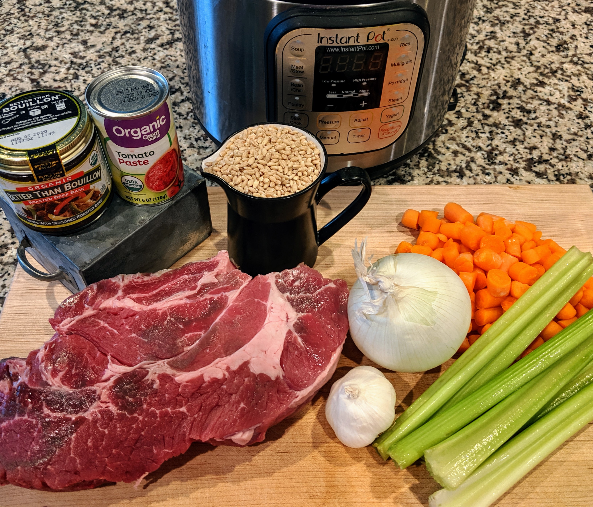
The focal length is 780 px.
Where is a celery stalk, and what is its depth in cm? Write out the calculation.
Position in the image: (487, 348)
Edges: (378, 451), (590, 254)
Apparent size = √((590 − 378)² + (451 − 254)²) = 289 px
Real size ≈ 19.5 cm
Depth = focal length × real size ÷ apparent size = 780 × 19.5 ÷ 289 = 52.6 cm
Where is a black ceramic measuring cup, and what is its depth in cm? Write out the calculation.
Position in the image: (284, 216)
Edges: (228, 241), (369, 181)
Apparent size = √((369 − 228)² + (241 − 181)²) = 153 px
Real size ≈ 10.5 cm
Depth = focal length × real size ÷ apparent size = 780 × 10.5 ÷ 153 = 53.5 cm
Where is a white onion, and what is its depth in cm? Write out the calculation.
Position in the image: (407, 311)
Edges: (356, 273), (459, 344)
Apparent size = √((459 − 356)² + (344 − 273)²) = 125 px
Real size ≈ 8.1 cm
Depth = focal length × real size ÷ apparent size = 780 × 8.1 ÷ 125 = 50.5 cm
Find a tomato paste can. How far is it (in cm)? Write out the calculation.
Position in the image: (137, 133)
Edges: (120, 67), (157, 204)
Apparent size = √((157 − 120)² + (204 − 67)²) = 142 px
Real size ≈ 9.3 cm
Depth = focal length × real size ÷ apparent size = 780 × 9.3 ÷ 142 = 51.1 cm
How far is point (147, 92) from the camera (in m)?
0.51
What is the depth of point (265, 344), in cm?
50.1
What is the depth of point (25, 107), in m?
0.49
